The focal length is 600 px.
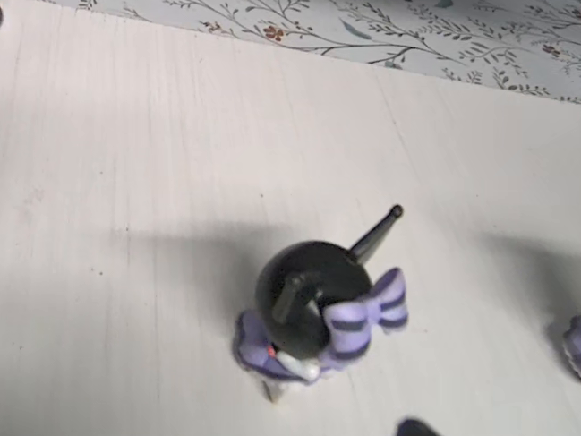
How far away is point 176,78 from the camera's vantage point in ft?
0.915

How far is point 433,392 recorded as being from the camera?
0.245 metres

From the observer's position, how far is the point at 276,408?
21.3 cm

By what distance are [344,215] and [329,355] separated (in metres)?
0.099

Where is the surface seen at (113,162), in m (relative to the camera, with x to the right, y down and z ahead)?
(-0.070, -0.020, 0.235)

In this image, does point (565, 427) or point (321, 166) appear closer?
point (565, 427)

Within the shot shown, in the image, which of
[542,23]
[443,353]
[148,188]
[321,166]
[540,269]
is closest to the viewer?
[148,188]

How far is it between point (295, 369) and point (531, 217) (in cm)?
16.5

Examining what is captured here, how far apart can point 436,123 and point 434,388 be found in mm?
138

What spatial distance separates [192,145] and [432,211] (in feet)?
0.358

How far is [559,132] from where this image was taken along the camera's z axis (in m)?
0.379

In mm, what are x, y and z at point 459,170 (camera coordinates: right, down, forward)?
(74, -24, 324)

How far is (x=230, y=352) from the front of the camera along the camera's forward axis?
21.6 cm

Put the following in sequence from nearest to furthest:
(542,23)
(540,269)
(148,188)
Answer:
(148,188), (540,269), (542,23)

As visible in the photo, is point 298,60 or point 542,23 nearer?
point 298,60

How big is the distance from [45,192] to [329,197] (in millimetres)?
122

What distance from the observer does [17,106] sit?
0.748 ft

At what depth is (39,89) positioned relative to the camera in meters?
0.238

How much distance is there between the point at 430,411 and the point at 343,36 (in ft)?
0.997

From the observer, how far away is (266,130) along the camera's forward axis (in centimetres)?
28.5

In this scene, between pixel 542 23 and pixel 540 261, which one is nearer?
pixel 540 261

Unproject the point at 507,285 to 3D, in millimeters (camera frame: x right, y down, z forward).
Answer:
(81, 22, 292)

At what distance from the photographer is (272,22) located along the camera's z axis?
453 mm
